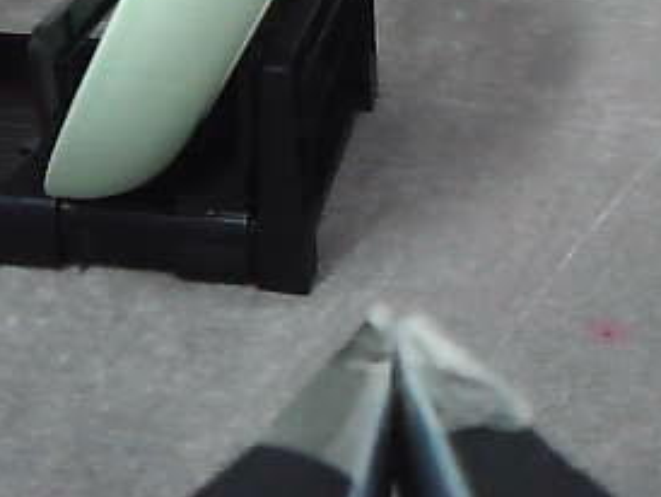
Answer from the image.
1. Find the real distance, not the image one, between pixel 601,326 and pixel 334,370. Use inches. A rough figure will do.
Approx. 8 inches
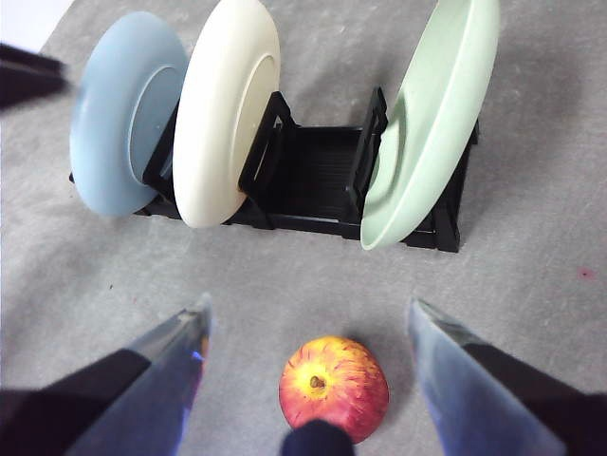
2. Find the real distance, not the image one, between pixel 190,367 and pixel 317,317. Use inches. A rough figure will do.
Approx. 10 inches
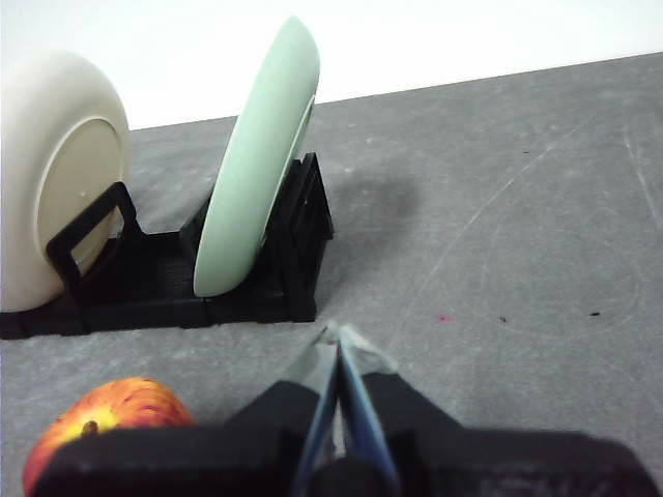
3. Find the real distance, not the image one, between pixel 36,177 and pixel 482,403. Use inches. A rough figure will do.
Approx. 12 inches
